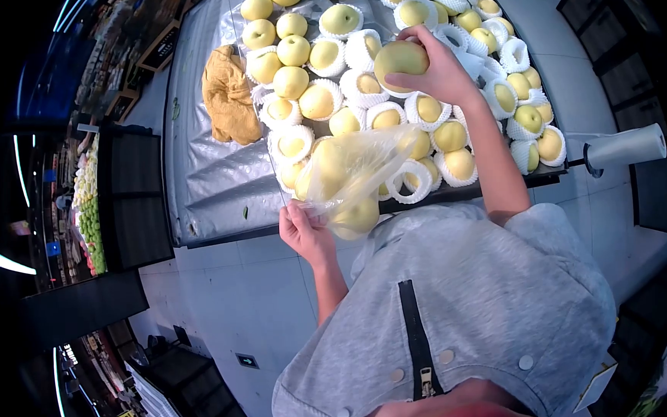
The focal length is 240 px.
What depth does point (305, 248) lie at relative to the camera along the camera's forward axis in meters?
0.347

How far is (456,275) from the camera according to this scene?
0.801ft

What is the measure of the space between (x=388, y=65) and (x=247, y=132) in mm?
449

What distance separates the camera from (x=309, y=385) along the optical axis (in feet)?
0.695

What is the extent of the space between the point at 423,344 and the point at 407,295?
7.3 cm

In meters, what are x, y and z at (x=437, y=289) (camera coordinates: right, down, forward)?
(0.122, 0.095, 0.245)

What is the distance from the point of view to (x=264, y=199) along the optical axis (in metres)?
0.756

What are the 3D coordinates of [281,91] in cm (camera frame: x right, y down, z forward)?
(-12.3, -26.8, 48.5)

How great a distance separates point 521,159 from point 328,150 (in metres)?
0.472

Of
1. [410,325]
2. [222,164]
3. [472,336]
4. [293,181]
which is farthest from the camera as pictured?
[222,164]

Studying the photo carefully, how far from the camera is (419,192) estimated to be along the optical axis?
480 mm

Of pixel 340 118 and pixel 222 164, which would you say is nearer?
pixel 340 118

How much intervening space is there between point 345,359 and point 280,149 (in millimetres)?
492

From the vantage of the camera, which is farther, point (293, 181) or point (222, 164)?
point (222, 164)

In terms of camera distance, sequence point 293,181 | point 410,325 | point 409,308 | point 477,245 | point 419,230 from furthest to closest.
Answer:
point 293,181 > point 419,230 > point 477,245 > point 409,308 > point 410,325

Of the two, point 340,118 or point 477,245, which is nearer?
point 477,245

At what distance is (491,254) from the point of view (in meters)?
0.229

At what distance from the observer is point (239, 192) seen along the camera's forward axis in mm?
782

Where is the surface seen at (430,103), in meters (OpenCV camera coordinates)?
(0.217, -0.244, 0.467)

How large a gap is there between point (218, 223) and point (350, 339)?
755 millimetres

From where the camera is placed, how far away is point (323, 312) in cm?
41.4

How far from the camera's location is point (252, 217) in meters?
0.775

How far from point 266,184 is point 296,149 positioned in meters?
0.220
